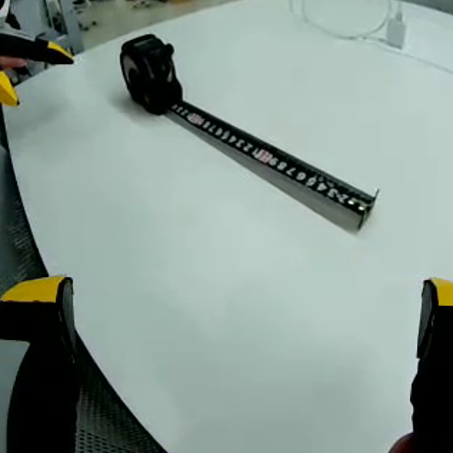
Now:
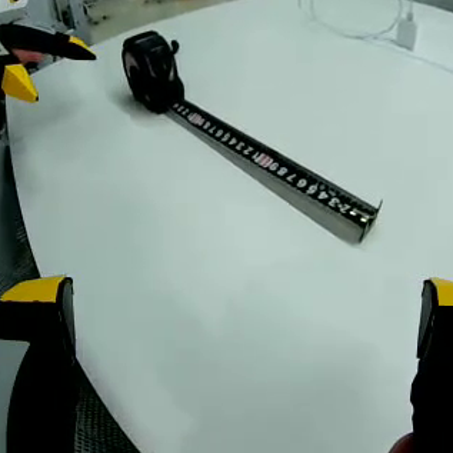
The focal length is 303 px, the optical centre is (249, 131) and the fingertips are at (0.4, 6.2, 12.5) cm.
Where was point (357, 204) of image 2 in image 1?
[355, 194]
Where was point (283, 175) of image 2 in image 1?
[283, 169]
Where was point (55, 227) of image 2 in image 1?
[55, 228]
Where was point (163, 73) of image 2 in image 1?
[162, 74]
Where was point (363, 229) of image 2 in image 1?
[361, 217]
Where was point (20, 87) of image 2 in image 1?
[3, 93]
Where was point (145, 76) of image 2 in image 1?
[144, 78]
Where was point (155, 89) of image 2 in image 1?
[154, 90]
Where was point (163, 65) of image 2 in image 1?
[162, 66]
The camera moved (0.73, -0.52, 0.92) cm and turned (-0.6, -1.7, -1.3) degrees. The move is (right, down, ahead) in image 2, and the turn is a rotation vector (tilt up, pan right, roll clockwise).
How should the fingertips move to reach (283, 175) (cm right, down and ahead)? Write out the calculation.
Same point in image 1: (283, 169)
Lens distortion: small
Corrected for the turn = (283, 169) rotated by (0.6, 1.7, 1.3) degrees = (291, 167)
Shift in x = 291 - 283 = 8 px, too small to triangulate
Estimated depth ≈ 23.6 cm
Right of the camera = (x - centre x) · depth / focal length = (283 - 249) · 23.6 / 303 = 2.6 cm
Down from the camera = (y - centre y) · depth / focal length = (175 - 131) · 23.6 / 303 = 3.4 cm
Offset = (right, down, depth) - fingertips = (2.6, 3.4, 23.6) - (0.4, 6.2, 12.5) = (2.2, -2.8, 11.1) cm
If I closed now, would that point be between the fingertips? no
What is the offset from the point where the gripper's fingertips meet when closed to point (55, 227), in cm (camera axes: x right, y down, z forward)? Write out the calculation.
Same point in image 1: (55, 228)
Lens distortion: too large to triangulate
Estimated depth ≈ 20.6 cm
Right of the camera ≈ -16.2 cm
Down from the camera ≈ 8.0 cm
Offset = (right, down, depth) - fingertips = (-16.2, 8.0, 20.6) - (0.4, 6.2, 12.5) = (-16.6, 1.8, 8.1) cm
If I closed now, would that point be between the fingertips? no
